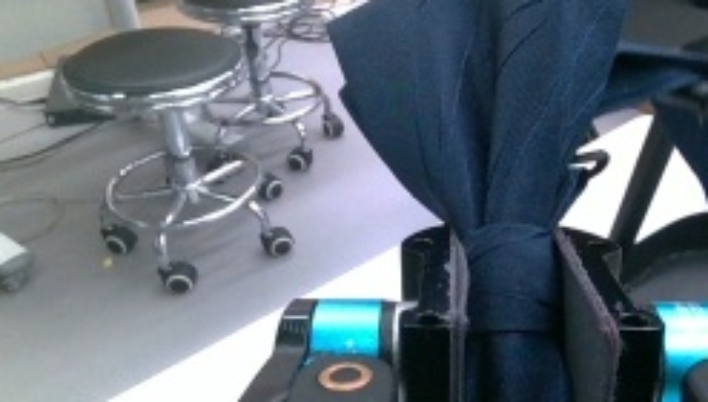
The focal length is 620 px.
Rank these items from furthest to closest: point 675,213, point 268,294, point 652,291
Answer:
point 268,294, point 675,213, point 652,291

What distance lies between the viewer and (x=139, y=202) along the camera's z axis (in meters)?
1.535

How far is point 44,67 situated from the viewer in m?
2.219

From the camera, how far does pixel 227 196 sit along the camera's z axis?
137.1cm

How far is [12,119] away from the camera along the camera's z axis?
1.973 meters

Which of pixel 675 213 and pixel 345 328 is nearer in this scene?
pixel 345 328

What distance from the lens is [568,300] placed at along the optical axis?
3.39 inches

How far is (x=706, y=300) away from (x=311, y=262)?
1.082 m

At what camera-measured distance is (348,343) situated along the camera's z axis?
0.084 meters

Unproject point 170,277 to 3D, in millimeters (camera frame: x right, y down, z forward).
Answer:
(-353, 152, 1275)

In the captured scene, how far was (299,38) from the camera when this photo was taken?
2.434 metres

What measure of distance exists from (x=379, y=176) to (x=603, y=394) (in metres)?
1.564

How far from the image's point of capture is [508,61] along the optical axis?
0.314 feet

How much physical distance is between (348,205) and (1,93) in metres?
1.260

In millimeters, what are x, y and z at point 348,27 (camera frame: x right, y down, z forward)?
(0, -27, 100)

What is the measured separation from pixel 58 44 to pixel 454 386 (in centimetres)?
176.4

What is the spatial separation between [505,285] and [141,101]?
110.6 cm

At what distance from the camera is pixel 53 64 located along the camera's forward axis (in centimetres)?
220.7

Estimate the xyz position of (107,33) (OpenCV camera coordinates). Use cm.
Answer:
(-61.0, -41.7, 171.4)

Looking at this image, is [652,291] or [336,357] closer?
[336,357]

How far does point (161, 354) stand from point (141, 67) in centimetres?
51.1

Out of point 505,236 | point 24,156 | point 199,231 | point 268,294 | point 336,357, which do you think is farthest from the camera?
point 24,156

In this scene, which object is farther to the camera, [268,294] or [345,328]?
[268,294]
